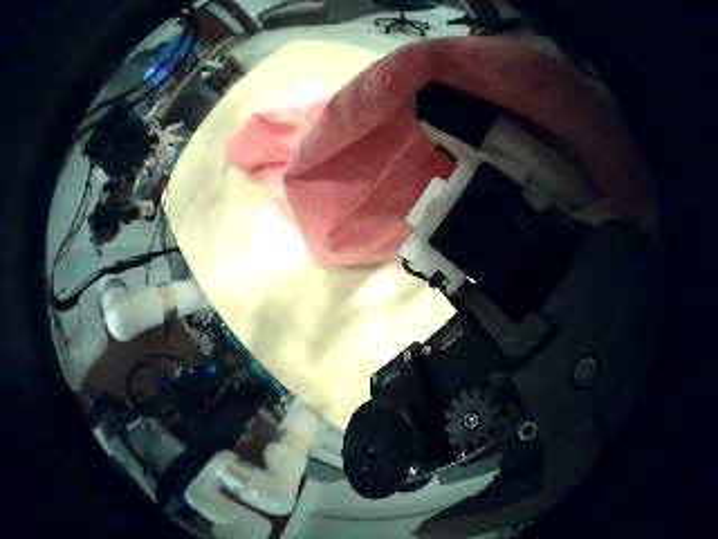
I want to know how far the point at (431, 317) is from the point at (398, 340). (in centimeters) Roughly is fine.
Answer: 7 cm
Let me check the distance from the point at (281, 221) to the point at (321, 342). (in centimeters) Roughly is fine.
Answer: 24 cm
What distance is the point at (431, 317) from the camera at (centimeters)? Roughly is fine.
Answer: 27 cm
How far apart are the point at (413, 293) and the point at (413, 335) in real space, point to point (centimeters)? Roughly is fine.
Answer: 8 cm
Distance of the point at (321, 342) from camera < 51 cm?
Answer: yes
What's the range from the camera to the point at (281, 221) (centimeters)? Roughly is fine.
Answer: 30 cm
